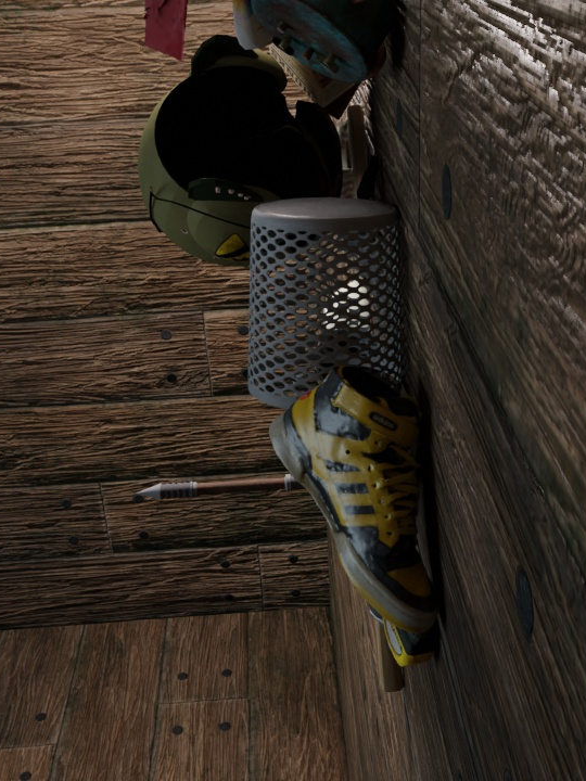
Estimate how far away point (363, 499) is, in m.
0.820
